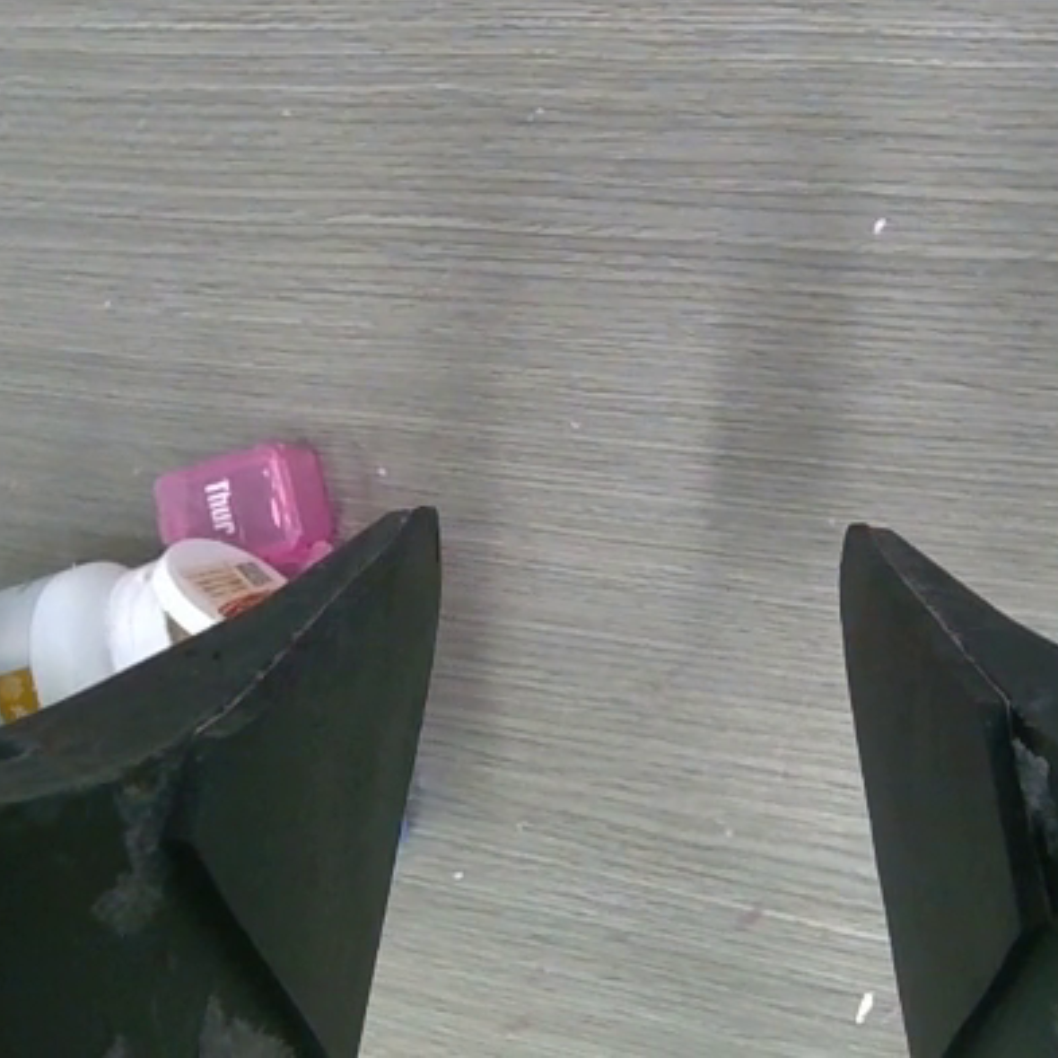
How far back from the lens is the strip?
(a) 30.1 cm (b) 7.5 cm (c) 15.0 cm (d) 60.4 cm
a
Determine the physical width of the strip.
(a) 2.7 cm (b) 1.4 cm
a
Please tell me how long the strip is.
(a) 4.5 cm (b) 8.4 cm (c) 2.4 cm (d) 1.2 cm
a
